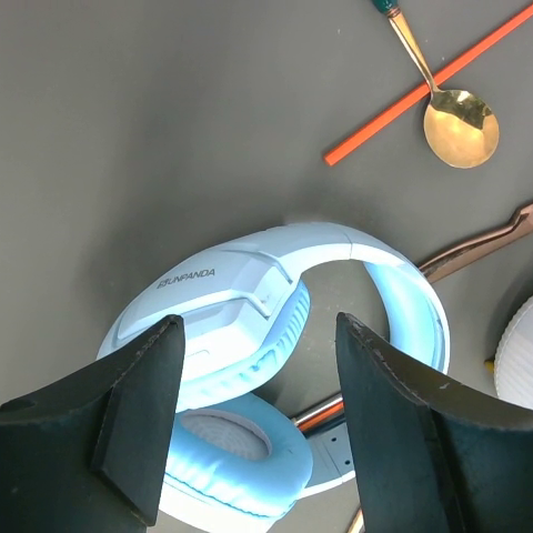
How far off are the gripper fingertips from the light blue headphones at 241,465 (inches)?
5 inches.
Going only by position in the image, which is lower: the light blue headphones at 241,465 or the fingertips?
The light blue headphones at 241,465.
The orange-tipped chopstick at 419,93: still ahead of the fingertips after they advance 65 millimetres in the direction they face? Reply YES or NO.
YES.
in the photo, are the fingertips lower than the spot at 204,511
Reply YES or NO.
NO.
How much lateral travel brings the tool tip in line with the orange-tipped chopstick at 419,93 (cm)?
9 centimetres to the right.
